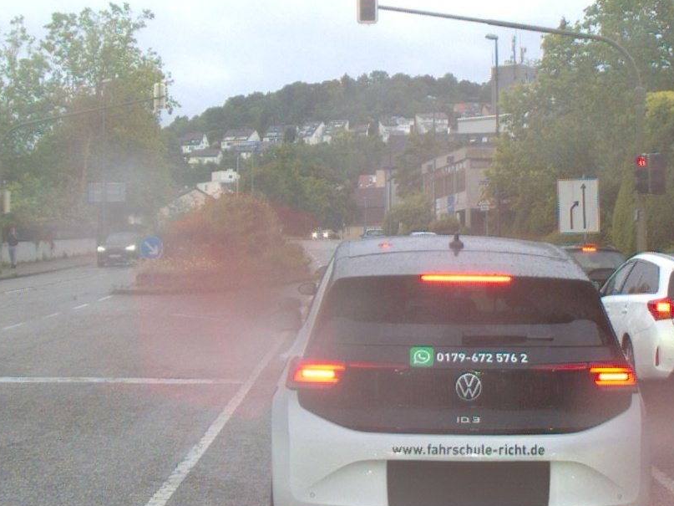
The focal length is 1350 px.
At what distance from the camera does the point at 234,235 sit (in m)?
38.3

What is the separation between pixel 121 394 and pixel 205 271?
22664 mm

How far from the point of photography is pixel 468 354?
5802 mm

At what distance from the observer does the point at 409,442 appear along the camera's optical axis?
18.8 feet

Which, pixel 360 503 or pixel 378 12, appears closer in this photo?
pixel 360 503

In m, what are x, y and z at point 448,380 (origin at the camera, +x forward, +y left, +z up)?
(5.77, -0.48, -0.52)

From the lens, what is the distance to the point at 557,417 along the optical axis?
18.7ft

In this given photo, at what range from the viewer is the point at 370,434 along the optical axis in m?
5.80

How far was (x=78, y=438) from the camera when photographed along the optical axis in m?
10.7

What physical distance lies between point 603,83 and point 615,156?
11.0 metres

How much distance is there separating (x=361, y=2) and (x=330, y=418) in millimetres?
24143

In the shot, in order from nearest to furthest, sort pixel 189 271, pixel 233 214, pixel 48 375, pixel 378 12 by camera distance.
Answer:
pixel 48 375
pixel 378 12
pixel 189 271
pixel 233 214

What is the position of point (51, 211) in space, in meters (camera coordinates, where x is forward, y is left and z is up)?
(71.72, 14.99, 2.08)

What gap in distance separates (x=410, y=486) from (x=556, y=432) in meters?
0.66

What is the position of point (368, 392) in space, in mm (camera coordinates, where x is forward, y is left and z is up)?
(5836, -140, -576)

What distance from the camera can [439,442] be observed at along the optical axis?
5.69m

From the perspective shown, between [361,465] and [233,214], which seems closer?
[361,465]

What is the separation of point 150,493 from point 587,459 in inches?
136

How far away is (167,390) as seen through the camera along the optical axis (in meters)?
14.2

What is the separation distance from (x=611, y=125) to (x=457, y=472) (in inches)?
1642

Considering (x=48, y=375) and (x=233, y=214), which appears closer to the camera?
(x=48, y=375)

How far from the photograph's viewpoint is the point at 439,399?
225 inches

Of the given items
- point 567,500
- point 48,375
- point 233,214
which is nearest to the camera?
point 567,500
